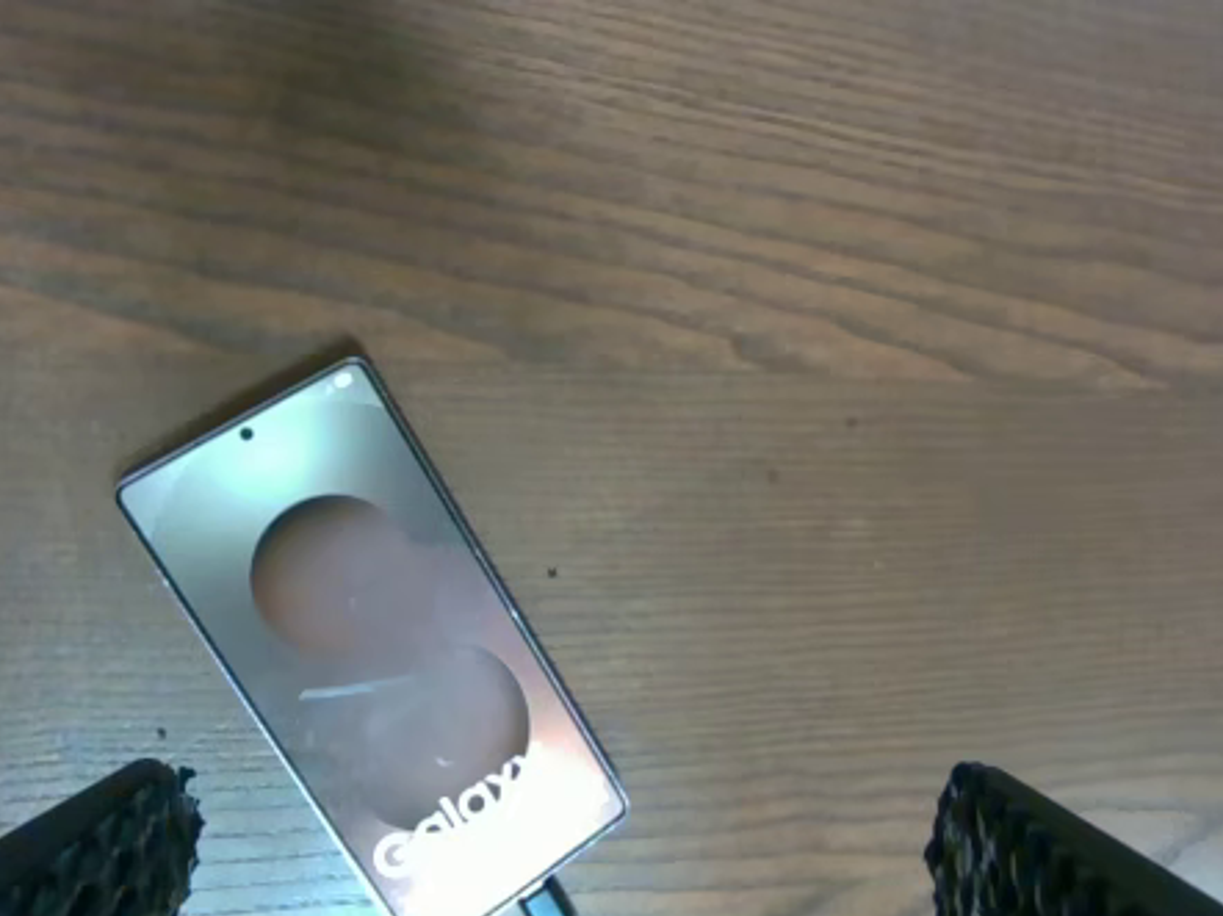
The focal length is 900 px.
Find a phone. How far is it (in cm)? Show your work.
Position in the image: (297, 521)
Edge pixels: (235, 418), (527, 892)
Size in pixels = √((527 − 235)² + (892 − 418)²) = 557 px
Actual size ≈ 16.5 cm
Depth = focal length × actual size ÷ size in pixels = 900 × 16.5 ÷ 557 = 26.7 cm
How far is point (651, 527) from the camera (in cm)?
29.9
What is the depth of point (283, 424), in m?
0.254
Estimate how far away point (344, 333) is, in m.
0.270
